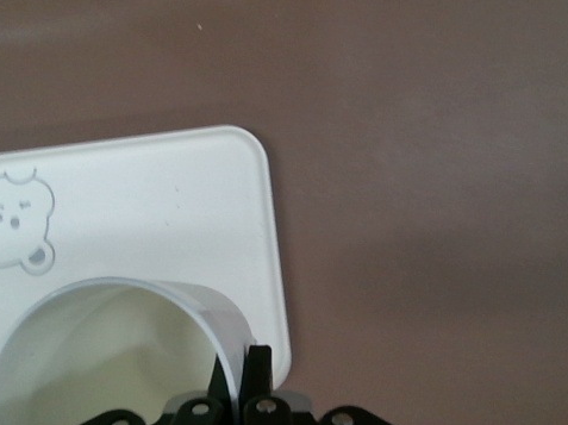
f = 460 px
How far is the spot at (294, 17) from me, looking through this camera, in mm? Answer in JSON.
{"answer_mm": 381}
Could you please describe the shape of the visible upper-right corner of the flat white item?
The corner is rounded.
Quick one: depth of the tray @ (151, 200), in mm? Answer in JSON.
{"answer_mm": 382}
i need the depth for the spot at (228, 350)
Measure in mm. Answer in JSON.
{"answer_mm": 140}
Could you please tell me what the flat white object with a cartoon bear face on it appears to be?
It appears to be a white tray.
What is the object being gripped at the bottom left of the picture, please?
A white cup
